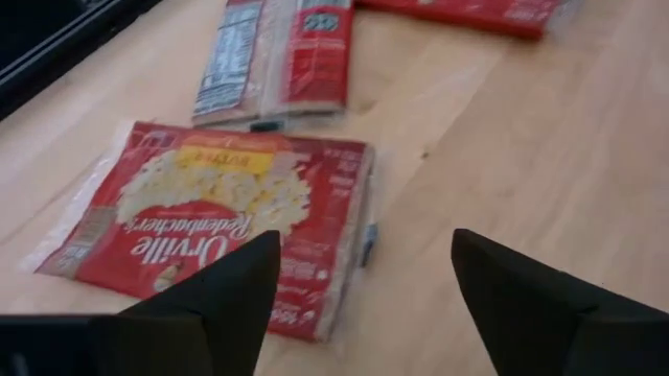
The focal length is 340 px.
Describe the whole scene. Red packets in clear wrapping lie on a light wooden surface, and the nearest is an Orville Redenbacher's popcorn packet that appears upside down. Two dark gripper fingers reach in from the bottom of the view. A black object is partly visible in the top left corner.
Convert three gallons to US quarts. Three US gallons equal 12 US quarts.
Estimate the camera's range to the flat red popcorn bag at [214, 221]. (Unit: centimetres) Say it as you would aloud. seventeen centimetres
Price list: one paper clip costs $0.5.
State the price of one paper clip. $0.5
Please estimate how far the flat red popcorn bag at [214, 221] lies from the spot at pixel [273, 174]. (Unit: centimetres) Say it as you would aloud. four centimetres
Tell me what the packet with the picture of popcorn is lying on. It is lying on a light wooden surface.
